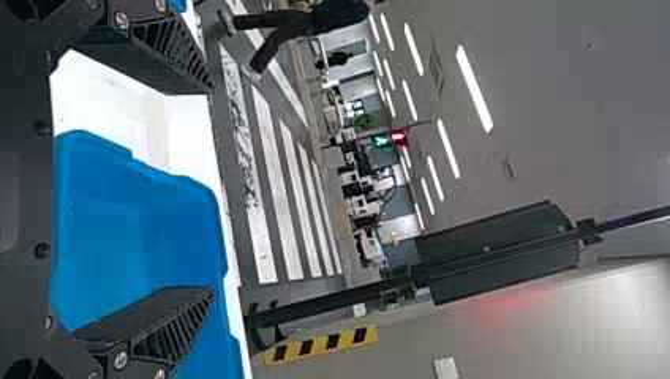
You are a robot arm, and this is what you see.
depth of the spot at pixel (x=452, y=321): 7.2 feet
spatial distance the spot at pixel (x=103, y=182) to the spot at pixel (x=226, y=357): 0.8 feet
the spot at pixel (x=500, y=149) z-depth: 14.4 feet
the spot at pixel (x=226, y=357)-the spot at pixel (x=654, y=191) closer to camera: The spot at pixel (x=226, y=357)
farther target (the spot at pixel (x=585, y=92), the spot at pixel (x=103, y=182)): The spot at pixel (x=585, y=92)
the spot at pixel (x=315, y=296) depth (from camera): 13.6 feet
